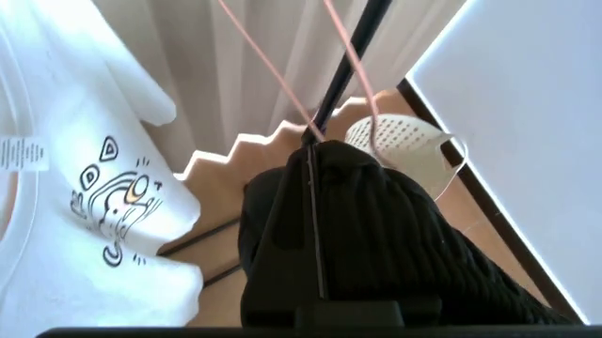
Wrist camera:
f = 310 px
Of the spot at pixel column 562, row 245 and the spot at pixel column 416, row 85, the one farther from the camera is the spot at pixel column 416, row 85.
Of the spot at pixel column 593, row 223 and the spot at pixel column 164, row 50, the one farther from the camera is the spot at pixel column 593, row 223.
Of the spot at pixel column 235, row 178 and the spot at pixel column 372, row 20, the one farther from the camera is the spot at pixel column 235, row 178.
